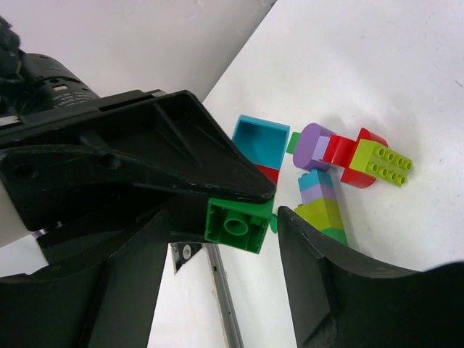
To stretch a string straight from the camera to one object, which needs the shorter string, the yellow-green lego at (374, 159) or the green brick at (237, 225)?
Answer: the green brick
Turning the photo 90 degrees so its right edge becomes the bottom, would the yellow-green lego at (374, 159) be below or above the gripper?
Answer: below
If the green brick at (237, 225) were pushed toward the left edge of the photo, would it get horizontally farther from the yellow-green lego at (374, 159)?
Answer: yes
When handing tools across in bottom-to-top image order, which of the green brick at (237, 225) or the yellow-green lego at (374, 159) passes over last?
Answer: the yellow-green lego
